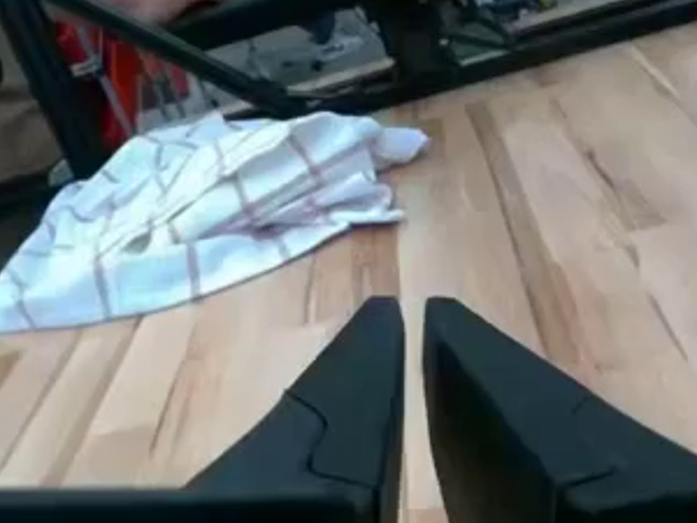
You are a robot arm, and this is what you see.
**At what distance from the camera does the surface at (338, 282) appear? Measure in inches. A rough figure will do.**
Looks like 19 inches.

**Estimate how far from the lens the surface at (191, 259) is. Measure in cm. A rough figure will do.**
About 53 centimetres.

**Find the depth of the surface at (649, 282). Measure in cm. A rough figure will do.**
The camera is 37 centimetres from the surface at (649, 282).

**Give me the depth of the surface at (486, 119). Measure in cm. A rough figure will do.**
Looks like 64 centimetres.

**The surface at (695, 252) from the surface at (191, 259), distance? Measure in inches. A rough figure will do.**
approx 13 inches

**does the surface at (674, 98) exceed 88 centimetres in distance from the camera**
No

